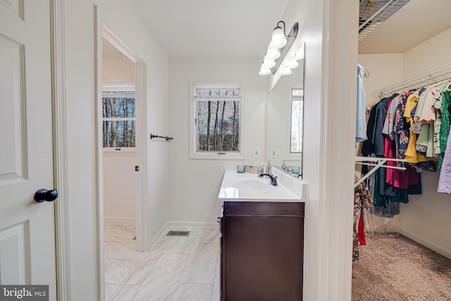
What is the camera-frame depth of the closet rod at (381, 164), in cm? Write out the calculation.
Opposite edges: (355, 160), (405, 161)
Real size parallel to the image plane ≈ 36.5 cm
Size in pixels = √((405 - 355)² + (161 - 160)²) = 50 px
Focal length ≈ 180 px
Depth = focal length × real size / size in pixels = 180 × 36.5 / 50 = 131.4 cm
